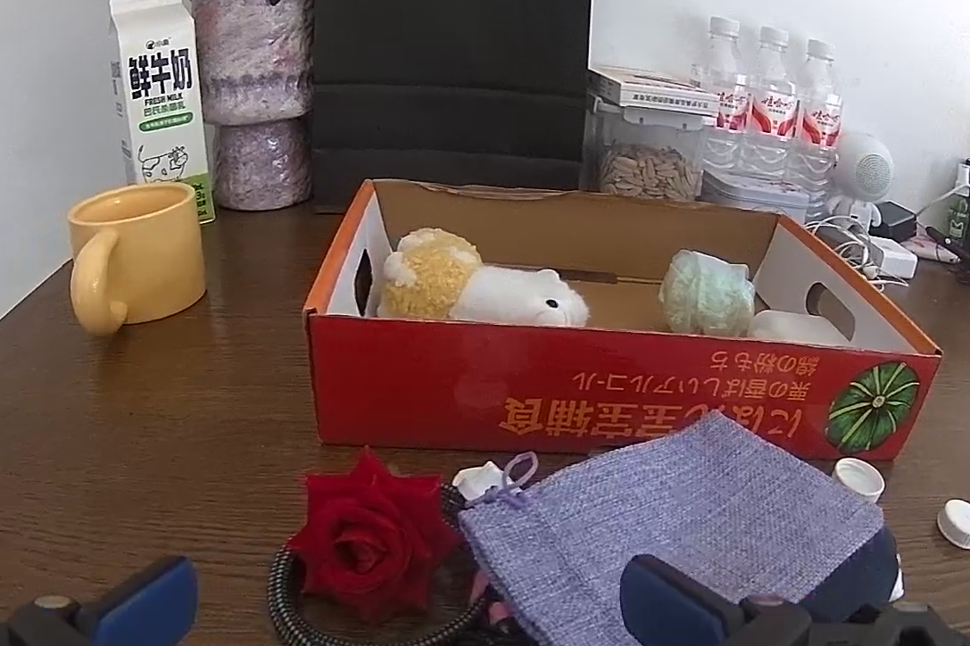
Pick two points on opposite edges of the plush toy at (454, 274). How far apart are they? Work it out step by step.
Physical span ≈ 10.4 cm
Edge pixels: (384, 271), (562, 281)
Span in pixels = √((562 − 384)² + (281 − 271)²) = 178 px
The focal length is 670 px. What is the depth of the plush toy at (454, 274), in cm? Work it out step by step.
Depth = focal length × physical span ÷ span in pixels = 670 × 10.4 ÷ 178 = 39.1 cm
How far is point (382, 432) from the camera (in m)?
0.314
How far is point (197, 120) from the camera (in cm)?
55.8
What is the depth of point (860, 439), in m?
0.298
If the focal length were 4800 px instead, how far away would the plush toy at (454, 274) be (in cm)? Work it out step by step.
Depth = focal length × physical span ÷ span in pixels = 4800 × 10.4 ÷ 178 = 280.4 cm
